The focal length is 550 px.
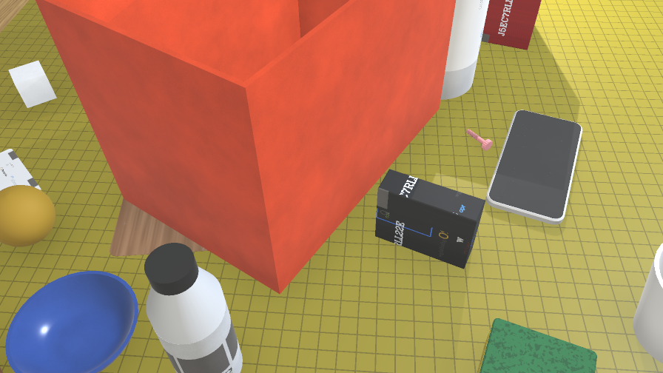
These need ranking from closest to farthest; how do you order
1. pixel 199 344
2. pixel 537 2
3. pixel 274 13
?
pixel 199 344, pixel 274 13, pixel 537 2

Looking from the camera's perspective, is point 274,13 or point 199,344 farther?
point 274,13

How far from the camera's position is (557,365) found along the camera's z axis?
0.389 m

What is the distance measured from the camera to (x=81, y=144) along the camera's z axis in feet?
2.020

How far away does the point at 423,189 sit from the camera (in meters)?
0.468

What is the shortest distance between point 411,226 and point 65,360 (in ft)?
0.990

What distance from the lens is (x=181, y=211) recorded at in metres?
0.490

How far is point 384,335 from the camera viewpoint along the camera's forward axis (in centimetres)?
45.1

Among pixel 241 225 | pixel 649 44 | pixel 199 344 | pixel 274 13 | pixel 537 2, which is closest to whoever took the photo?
pixel 199 344

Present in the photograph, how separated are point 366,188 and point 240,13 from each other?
9.00 inches

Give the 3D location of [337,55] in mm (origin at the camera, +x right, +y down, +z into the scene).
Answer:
(4, -93, 391)

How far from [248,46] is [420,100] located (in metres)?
0.201

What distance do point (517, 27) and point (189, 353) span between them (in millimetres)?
567

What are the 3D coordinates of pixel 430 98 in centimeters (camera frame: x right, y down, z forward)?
(10.7, -9.6, 60.1)

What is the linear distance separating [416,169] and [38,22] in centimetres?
59.6

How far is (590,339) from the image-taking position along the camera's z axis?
1.458ft

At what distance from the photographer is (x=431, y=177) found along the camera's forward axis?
1.869 feet

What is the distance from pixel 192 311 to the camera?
0.346m

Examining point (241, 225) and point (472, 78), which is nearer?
point (241, 225)

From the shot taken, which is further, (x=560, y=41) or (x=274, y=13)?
(x=560, y=41)

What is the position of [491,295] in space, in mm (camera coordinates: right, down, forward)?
(137, 93, 474)

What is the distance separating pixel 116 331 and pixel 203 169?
0.159 meters

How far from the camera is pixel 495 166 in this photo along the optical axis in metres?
0.579
